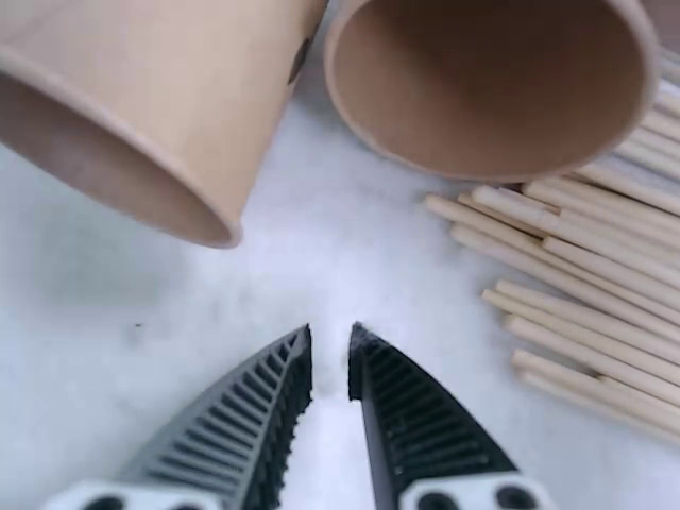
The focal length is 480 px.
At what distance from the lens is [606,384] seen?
0.445 feet

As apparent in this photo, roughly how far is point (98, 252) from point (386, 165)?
3.48 inches

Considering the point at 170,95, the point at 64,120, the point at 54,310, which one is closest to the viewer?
the point at 170,95

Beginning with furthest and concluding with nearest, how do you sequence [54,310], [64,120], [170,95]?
[54,310] → [64,120] → [170,95]

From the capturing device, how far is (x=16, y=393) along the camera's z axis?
0.131 meters

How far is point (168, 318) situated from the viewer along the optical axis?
13.6 centimetres

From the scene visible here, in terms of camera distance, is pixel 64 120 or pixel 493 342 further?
pixel 493 342

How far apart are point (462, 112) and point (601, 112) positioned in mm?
39

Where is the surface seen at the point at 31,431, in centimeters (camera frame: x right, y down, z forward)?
(-8.3, 4.7, 12.9)

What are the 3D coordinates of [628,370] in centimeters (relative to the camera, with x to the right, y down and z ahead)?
(8.2, 3.3, 13.7)

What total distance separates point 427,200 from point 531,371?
0.057m

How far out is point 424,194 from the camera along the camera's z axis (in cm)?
14.6

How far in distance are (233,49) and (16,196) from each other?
0.301ft

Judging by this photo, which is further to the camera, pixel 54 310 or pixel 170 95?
pixel 54 310

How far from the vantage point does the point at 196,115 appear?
8.4cm

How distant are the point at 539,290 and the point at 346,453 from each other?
0.239 ft

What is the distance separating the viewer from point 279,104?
111mm

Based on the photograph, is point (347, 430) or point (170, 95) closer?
point (170, 95)

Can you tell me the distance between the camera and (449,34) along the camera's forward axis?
0.141 m

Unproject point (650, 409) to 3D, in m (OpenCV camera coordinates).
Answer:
(0.087, 0.043, 0.134)

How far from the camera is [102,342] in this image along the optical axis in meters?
0.134

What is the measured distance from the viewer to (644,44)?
0.084m

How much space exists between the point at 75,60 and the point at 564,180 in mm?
129
